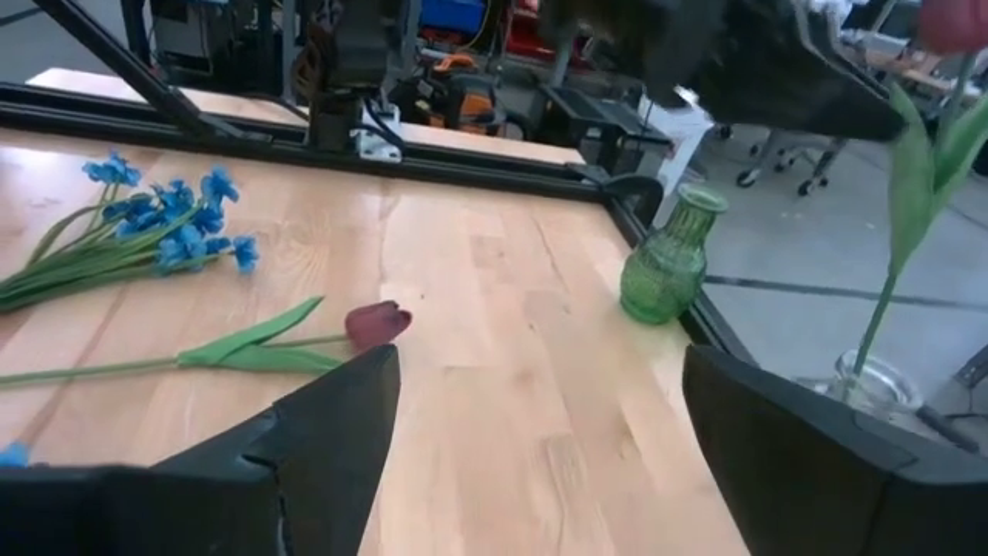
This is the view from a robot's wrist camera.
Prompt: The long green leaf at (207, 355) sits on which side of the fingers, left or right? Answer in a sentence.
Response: To line up with the long green leaf at (207, 355), the gripper must shift left.

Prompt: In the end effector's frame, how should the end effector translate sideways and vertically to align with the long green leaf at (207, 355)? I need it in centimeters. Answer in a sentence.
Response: The sideways and vertical offset from the gripper's axis to the long green leaf at (207, 355) is 20.7 cm left and 11.0 cm down.

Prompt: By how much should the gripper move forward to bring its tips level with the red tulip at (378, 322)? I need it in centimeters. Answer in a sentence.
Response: Along the tool axis, the red tulip at (378, 322) sits beyond the tool tip by 23.6 cm.

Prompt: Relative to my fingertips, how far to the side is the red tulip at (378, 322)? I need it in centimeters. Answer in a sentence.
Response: The lateral move that lines the hand up with the red tulip at (378, 322) is 9.8 cm left.

